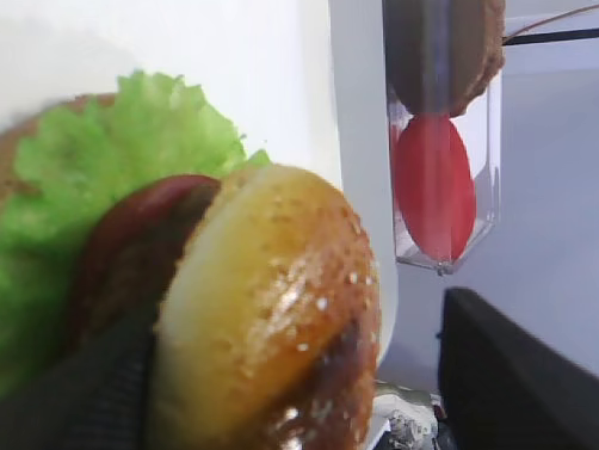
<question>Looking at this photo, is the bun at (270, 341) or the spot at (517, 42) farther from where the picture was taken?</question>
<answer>spot at (517, 42)</answer>
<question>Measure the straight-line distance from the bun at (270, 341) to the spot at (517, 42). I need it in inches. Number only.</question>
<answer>43.1</answer>
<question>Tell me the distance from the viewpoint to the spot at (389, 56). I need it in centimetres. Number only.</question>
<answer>31.5</answer>
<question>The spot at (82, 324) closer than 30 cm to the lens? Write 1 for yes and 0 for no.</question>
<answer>1</answer>
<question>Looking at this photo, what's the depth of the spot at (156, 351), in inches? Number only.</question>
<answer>3.9</answer>
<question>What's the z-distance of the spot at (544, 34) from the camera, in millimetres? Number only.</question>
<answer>1025</answer>
